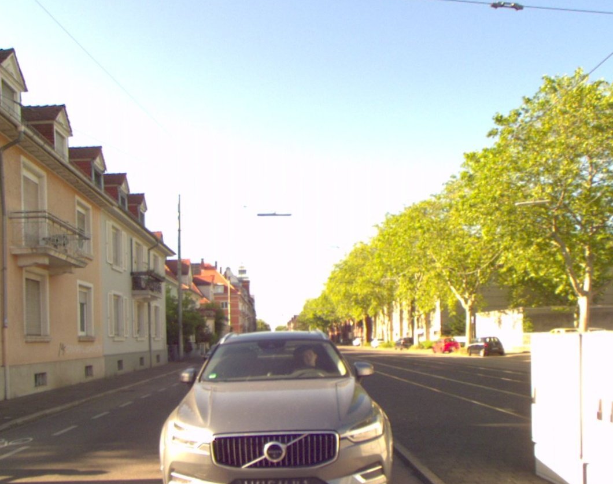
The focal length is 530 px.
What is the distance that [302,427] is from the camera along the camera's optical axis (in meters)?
3.86

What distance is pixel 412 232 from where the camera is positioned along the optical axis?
46408mm

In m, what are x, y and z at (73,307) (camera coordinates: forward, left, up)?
(18.27, 8.43, -2.35)

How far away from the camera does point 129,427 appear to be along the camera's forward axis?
32.6ft

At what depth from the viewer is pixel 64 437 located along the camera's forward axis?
892 cm

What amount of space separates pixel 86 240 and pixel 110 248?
5.98m

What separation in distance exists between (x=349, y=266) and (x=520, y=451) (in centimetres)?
7146

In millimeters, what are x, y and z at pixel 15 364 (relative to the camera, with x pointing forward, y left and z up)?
(13739, 8135, -3358)

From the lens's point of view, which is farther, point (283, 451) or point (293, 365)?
point (293, 365)

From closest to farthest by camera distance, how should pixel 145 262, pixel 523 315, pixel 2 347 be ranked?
pixel 2 347 < pixel 145 262 < pixel 523 315

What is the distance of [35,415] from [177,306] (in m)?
26.7

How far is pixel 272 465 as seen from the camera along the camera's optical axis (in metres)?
3.57

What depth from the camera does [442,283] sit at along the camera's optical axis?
169ft

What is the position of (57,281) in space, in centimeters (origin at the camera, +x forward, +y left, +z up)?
(1707, 837, -134)

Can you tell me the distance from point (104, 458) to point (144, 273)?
2003 centimetres

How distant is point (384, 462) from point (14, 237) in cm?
1374

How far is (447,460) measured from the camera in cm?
634

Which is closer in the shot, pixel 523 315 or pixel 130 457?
pixel 130 457

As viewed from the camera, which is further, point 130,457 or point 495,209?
point 495,209

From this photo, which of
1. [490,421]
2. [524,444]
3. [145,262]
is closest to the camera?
[524,444]

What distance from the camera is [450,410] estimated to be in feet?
34.5

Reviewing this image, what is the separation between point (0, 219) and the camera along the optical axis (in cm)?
1378

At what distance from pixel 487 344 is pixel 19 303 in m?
34.0
